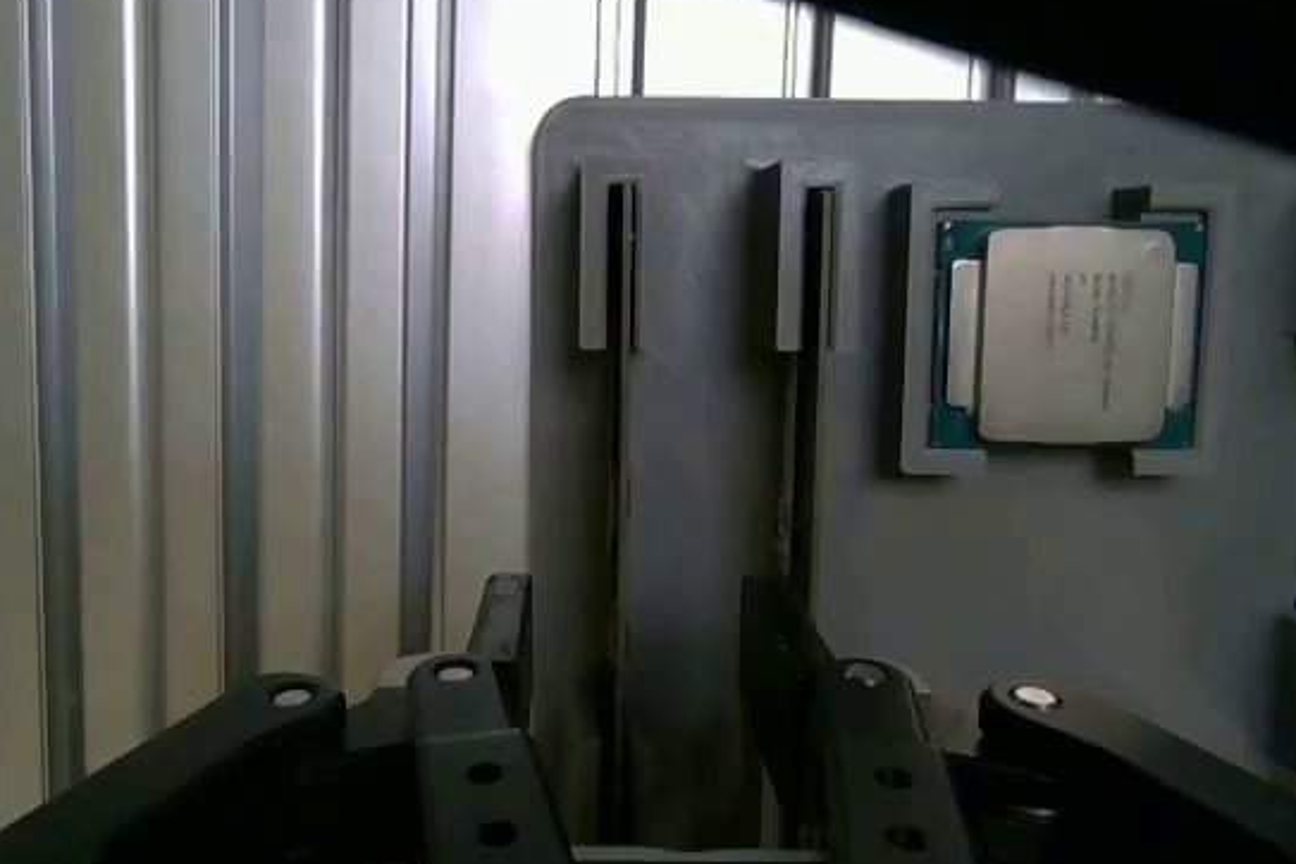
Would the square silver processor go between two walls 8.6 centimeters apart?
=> Yes.
